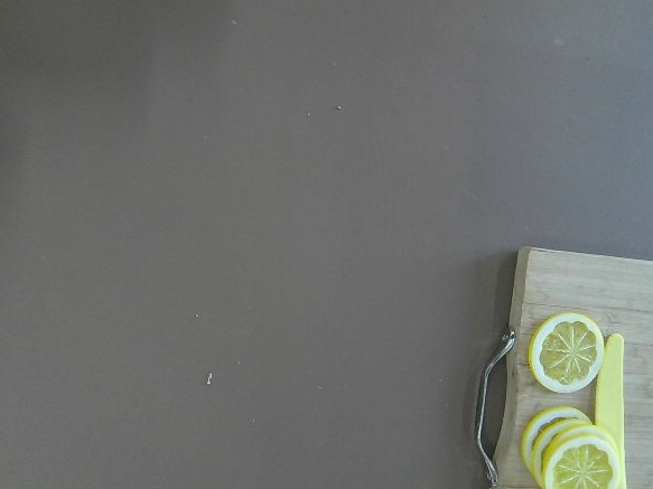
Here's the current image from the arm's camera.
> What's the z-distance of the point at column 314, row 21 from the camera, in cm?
It's roughly 35.8 centimeters from the lens.
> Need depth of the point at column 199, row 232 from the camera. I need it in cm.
35.0 centimeters or so.
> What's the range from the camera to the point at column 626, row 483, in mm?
The depth is 392 millimeters.
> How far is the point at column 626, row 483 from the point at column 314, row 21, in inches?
16.2 inches
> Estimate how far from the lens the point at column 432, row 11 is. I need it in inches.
I'd estimate 14.6 inches.
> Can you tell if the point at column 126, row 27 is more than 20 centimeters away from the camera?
yes
